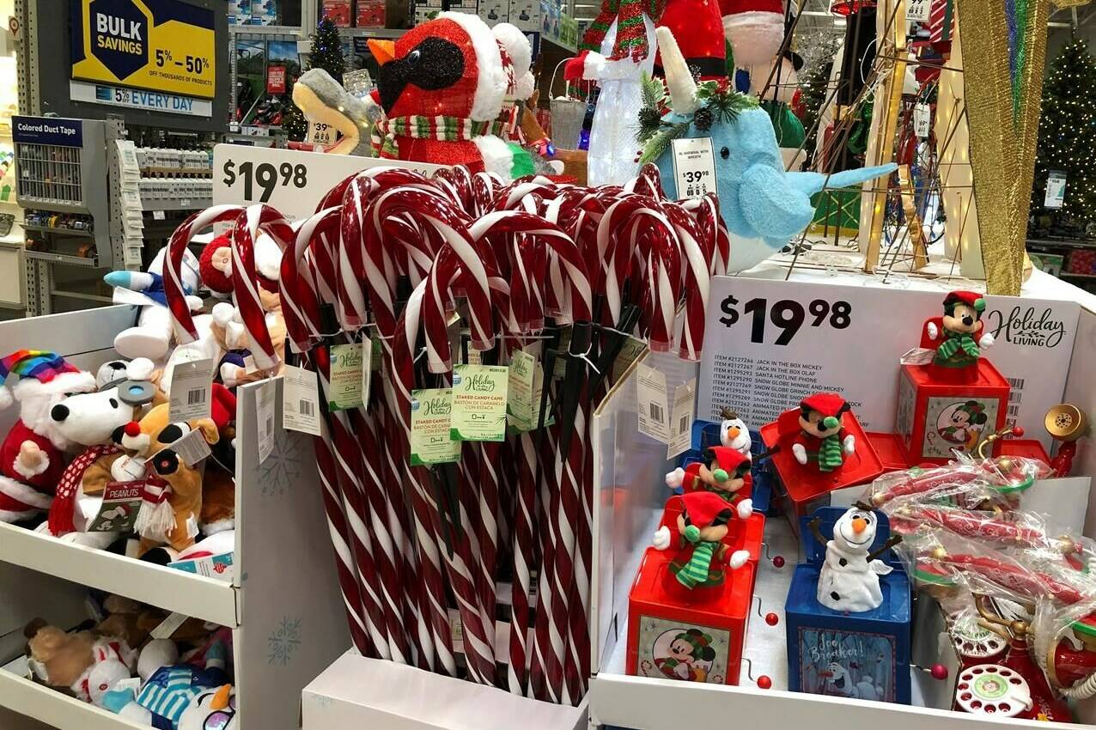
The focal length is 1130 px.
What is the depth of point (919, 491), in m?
1.524
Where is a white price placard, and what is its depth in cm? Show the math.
Position in the image: (865, 349)
Endpoints: (703, 349), (1072, 352)
Size in pixels = √((1072 - 703)² + (352 - 349)²) = 369 px
True size ≈ 56.0 cm
Depth = focal length · true size / size in pixels = 1130 · 56.0 / 369 = 171.5 cm
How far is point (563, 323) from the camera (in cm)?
135.7
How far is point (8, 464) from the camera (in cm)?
175.0
